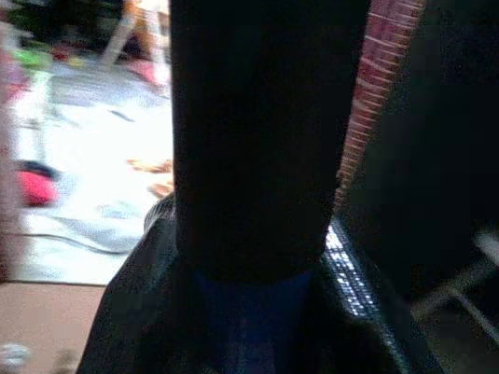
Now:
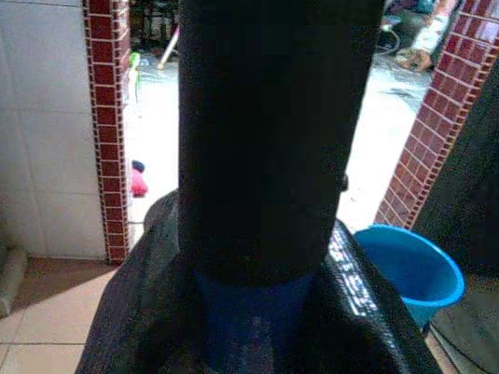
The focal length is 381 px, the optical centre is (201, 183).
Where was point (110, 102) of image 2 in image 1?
out of view
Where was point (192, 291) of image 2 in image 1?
on the gripper
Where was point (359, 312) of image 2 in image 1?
on the gripper
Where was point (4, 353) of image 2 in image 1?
out of view
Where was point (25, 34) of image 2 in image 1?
out of view
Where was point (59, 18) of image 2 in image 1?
out of view
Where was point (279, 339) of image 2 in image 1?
on the gripper
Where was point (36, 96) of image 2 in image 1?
out of view
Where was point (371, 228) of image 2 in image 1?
hidden
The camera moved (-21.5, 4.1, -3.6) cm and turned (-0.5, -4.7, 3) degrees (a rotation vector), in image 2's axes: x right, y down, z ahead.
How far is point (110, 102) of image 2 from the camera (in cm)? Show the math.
Same point in image 1: out of view, so can't triangulate
Depth: about 88.3 cm
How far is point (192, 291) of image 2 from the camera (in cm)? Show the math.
Same point in image 1: it moves with the camera, so can't triangulate
Depth: about 6.2 cm
